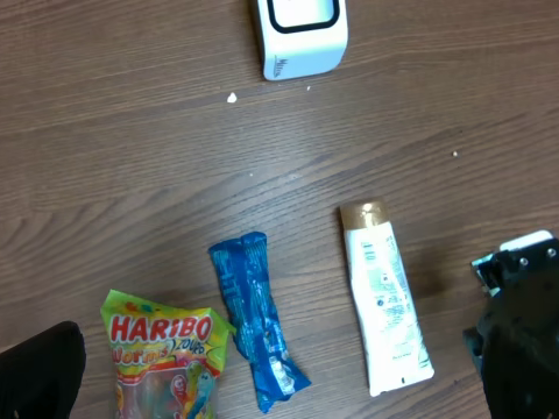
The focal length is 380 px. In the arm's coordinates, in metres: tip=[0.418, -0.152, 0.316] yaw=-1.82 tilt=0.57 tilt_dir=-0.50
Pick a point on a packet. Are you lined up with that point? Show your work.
Packet: pixel (168, 341)
Where the gripper would land: (230, 270)
Error right in the picture ≈ -0.059 m
Error up in the picture ≈ -0.067 m
Picture right, in the arm's axes = (cos(yaw), sin(yaw)) = (cos(-1.82), sin(-1.82)) = (-0.247, -0.969)
Picture up, in the arm's axes = (-sin(yaw), cos(yaw)) = (0.969, -0.247)
Move = error right × picture right + error up × picture up = -0.059 × (-0.247, -0.969) + (-0.067) × (0.969, -0.247) = (-0.050, 0.074) m
Goal = tip + move = (0.418, -0.152) + (-0.050, 0.074) = (0.368, -0.078) m
Distance to move = √((-0.050)² + 0.074²) = 0.089 m
Lined up (within 0.02 m)? 0.089 ≥ 0.02, so no
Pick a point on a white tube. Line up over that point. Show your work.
White tube: pixel (398, 362)
Where the gripper would land: (230, 270)
Error right in the picture ≈ 0.185 m
Error up in the picture ≈ -0.101 m
Picture right, in the arm's axes = (cos(yaw), sin(yaw)) = (cos(-1.82), sin(-1.82)) = (-0.247, -0.969)
Picture up, in the arm's axes = (-sin(yaw), cos(yaw)) = (0.969, -0.247)
Move = error right × picture right + error up × picture up = 0.185 × (-0.247, -0.969) + (-0.101) × (0.969, -0.247) = (-0.144, -0.154) m
Goal = tip + move = (0.418, -0.152) + (-0.144, -0.154) = (0.274, -0.306) m
Distance to move = √((-0.144)² + (-0.154)²) = 0.211 m
Lined up before the move (within 0.02 m)? 0.211 ≥ 0.02, so no
